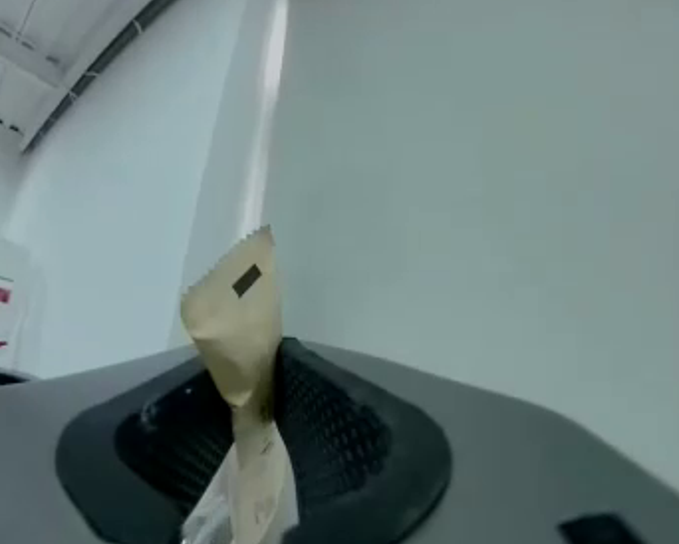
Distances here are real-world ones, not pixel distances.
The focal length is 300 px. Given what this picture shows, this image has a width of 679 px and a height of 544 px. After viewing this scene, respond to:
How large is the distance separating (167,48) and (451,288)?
1224mm

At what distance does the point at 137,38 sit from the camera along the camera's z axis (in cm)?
110.6

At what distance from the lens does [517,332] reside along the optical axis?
42.1 centimetres

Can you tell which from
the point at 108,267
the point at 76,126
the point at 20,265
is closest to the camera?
the point at 108,267

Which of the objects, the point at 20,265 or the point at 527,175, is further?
the point at 20,265

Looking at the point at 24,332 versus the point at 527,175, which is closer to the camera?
the point at 527,175

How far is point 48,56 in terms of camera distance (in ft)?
3.952

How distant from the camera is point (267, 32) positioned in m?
0.710

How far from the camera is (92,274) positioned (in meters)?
0.636

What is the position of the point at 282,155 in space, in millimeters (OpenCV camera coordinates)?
(-127, -270, 659)

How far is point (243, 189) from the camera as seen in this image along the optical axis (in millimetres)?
633

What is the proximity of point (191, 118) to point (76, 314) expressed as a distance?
2.054 ft

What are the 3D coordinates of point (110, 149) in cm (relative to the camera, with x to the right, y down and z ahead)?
(-81.1, -40.5, 80.1)

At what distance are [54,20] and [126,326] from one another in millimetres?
2296

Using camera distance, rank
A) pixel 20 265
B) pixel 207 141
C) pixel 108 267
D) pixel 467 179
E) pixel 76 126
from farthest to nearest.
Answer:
pixel 76 126, pixel 20 265, pixel 108 267, pixel 207 141, pixel 467 179

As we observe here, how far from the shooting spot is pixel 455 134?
0.501 m

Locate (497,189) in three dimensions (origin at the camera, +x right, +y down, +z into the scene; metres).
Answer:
(0.256, -0.118, 0.462)

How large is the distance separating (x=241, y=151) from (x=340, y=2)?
0.592 metres

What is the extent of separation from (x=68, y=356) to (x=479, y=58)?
1.206 m

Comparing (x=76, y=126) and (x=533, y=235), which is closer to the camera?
(x=533, y=235)

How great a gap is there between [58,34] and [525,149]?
8.910 ft

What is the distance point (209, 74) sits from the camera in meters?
0.595

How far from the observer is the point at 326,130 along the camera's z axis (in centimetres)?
62.1
